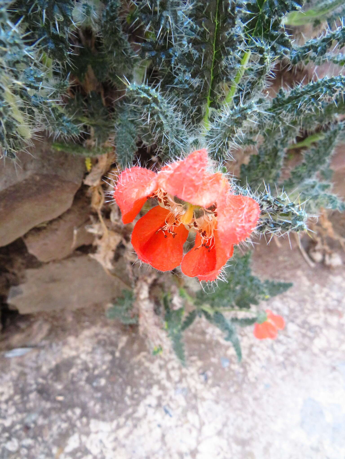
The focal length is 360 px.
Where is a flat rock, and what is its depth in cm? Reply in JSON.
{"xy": [67, 286], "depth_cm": 26.1}
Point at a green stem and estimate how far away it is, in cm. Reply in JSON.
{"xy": [230, 92], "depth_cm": 13.4}
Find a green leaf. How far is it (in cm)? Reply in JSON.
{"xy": [226, 330], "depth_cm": 21.2}
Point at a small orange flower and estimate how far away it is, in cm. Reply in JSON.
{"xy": [186, 215], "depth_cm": 12.1}
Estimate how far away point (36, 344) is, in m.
0.252
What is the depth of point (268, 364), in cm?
25.4
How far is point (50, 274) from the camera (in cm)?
25.0
